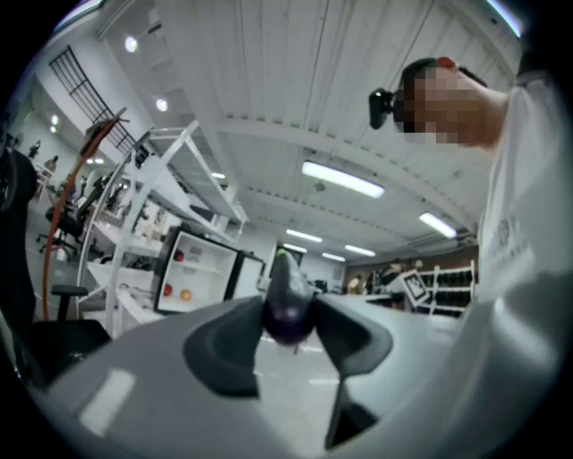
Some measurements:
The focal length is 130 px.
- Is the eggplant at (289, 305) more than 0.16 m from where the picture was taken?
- No
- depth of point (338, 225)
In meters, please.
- 3.844 m
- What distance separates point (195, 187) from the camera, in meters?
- 1.551 m
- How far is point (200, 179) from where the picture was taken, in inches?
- 51.1 in
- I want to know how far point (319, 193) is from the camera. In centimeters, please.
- 271.7 cm
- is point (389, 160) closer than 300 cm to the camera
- Yes
